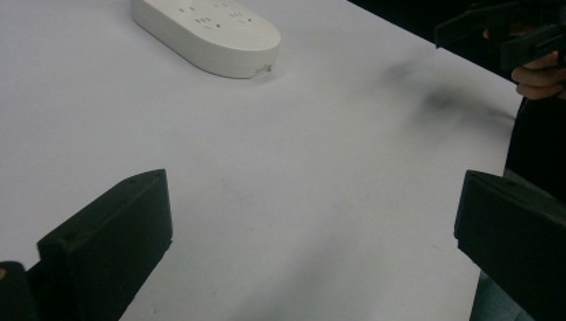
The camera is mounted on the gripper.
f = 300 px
Pick the farther one: the power strip at (206, 33) or pixel (336, 186). -> the power strip at (206, 33)
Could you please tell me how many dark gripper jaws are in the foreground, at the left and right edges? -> Two jaws.
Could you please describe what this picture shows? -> A gripper's two dark jaws are open over a mostly bare white surface, with a white, rounded device with small slots at the top and part of a person's hand near a dark object at the upper right.
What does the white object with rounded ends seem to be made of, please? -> It seems to be made of plastic.
